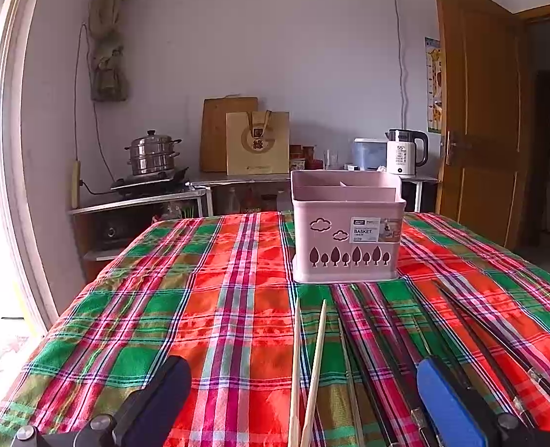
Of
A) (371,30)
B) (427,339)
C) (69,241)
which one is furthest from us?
(371,30)

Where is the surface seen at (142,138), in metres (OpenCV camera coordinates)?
(-0.666, -0.447, 1.380)

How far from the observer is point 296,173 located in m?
0.449

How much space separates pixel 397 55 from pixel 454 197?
38.62 inches

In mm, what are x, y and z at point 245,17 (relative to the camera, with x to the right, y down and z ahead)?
(-212, -1272, 1527)

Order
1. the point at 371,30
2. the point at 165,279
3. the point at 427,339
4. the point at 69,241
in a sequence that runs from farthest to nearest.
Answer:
the point at 371,30 → the point at 69,241 → the point at 165,279 → the point at 427,339

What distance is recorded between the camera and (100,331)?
0.295 meters

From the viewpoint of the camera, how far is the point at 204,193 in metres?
1.317

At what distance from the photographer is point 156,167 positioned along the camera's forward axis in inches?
56.10

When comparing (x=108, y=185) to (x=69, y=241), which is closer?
(x=69, y=241)

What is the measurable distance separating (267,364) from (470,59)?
1753 millimetres

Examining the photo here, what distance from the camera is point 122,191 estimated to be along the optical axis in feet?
4.337

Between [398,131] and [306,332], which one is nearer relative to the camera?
[306,332]

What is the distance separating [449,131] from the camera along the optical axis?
129.8 centimetres

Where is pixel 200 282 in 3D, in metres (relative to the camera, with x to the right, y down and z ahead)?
(-0.104, 0.079, 0.401)

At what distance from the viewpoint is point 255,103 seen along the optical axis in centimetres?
163.9

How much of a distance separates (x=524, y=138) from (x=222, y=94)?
188.3cm

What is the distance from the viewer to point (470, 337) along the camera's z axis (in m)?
0.251

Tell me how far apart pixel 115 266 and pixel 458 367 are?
20.27 inches

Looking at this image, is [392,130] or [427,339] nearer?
[427,339]

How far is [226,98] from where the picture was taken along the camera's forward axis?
163.2 centimetres

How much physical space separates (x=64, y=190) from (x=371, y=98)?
1759 mm

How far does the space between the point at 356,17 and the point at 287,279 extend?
185.1cm
